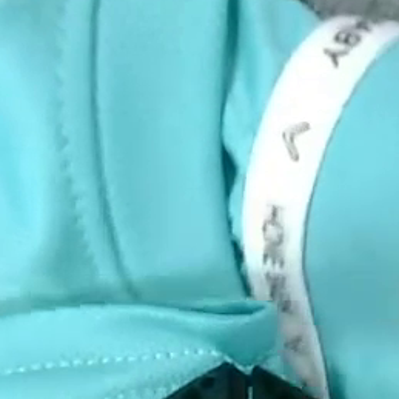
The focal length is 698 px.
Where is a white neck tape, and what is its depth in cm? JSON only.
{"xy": [294, 193], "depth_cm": 12.5}
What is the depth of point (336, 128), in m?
0.121
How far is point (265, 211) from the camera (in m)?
0.127
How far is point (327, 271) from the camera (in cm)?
13.0
